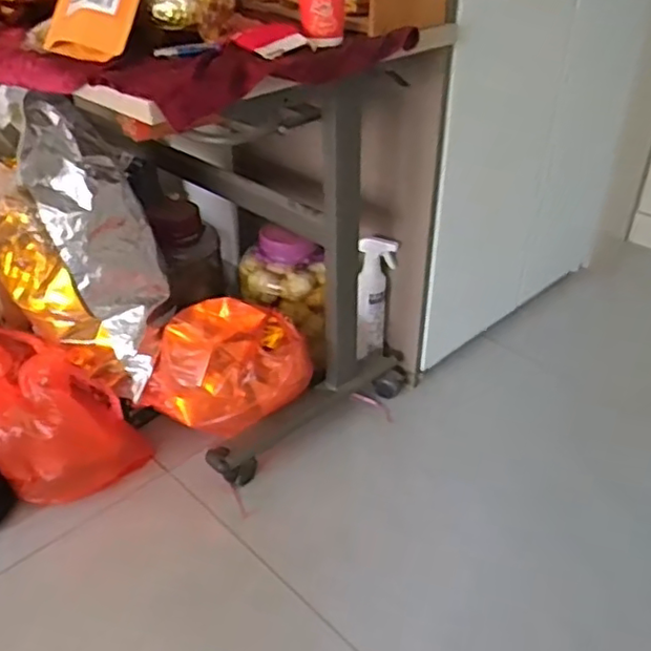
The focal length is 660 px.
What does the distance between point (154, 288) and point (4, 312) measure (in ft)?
1.288

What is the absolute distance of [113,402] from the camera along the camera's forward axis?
1271 mm

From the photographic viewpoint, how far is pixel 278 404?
3.941 ft

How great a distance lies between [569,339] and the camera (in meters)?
1.533

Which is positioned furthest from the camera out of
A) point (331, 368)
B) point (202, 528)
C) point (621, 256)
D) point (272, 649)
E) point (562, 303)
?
point (621, 256)

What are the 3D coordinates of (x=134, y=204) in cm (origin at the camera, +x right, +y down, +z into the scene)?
(-33.2, -21.1, 114.0)

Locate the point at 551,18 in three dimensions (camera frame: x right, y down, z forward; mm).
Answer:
(465, -631, 1348)

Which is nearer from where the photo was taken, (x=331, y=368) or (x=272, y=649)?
(x=272, y=649)

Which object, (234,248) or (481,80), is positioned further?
(234,248)

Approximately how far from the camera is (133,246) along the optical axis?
1.143m

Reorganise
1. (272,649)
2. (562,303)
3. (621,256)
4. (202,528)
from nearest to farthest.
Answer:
(272,649) < (202,528) < (562,303) < (621,256)

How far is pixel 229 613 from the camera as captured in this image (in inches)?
38.76

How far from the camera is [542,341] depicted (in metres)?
1.543

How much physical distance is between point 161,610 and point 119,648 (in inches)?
3.15

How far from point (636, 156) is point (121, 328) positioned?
5.313 feet

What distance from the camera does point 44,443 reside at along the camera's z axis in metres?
1.090

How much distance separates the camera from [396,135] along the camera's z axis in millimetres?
1186

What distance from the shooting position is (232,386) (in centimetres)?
113.6

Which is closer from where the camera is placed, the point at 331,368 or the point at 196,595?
the point at 196,595

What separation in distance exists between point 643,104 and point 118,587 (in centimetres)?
188.2

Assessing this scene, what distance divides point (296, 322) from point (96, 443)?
1.416ft

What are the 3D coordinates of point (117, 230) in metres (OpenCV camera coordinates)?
(-0.353, -0.161, 1.110)

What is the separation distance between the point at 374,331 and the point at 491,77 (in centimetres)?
62.5
